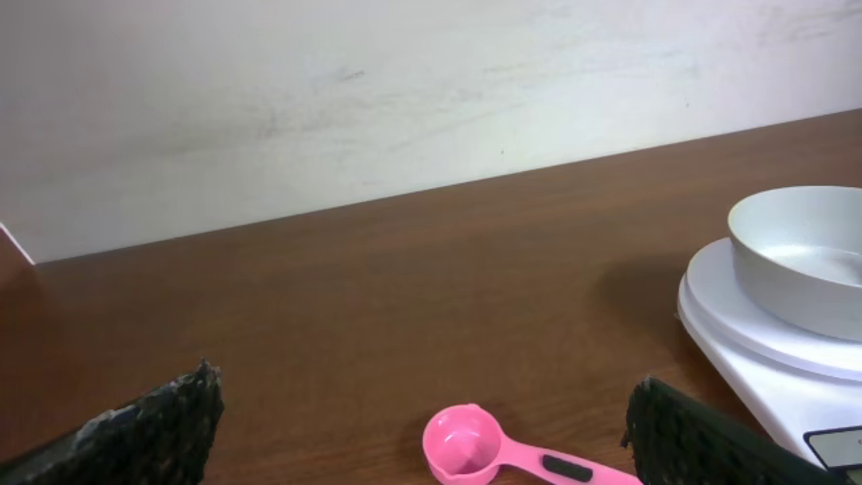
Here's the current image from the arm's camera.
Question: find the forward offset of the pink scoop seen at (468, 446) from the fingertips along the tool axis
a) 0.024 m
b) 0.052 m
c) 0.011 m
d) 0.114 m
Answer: d)

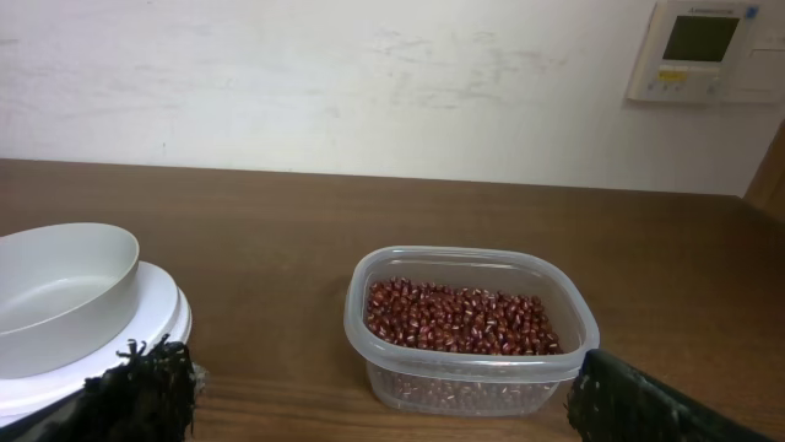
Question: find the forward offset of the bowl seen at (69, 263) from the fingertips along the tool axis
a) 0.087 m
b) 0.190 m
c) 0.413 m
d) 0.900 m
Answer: b)

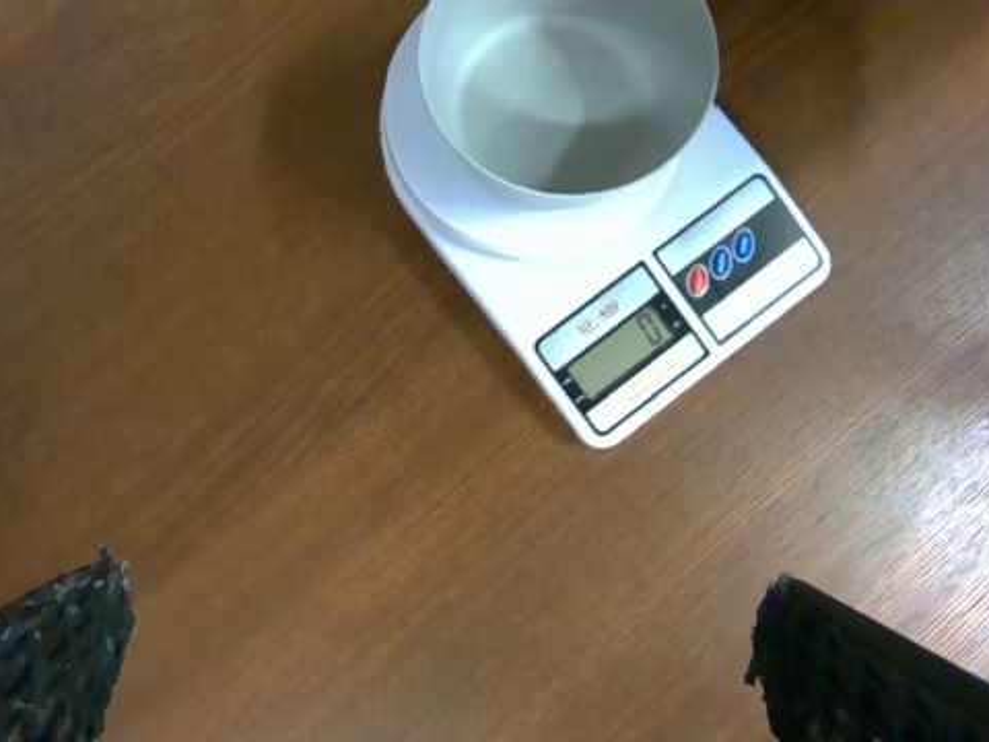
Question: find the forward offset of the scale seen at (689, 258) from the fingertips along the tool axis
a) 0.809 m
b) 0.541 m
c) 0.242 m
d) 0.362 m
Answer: c)

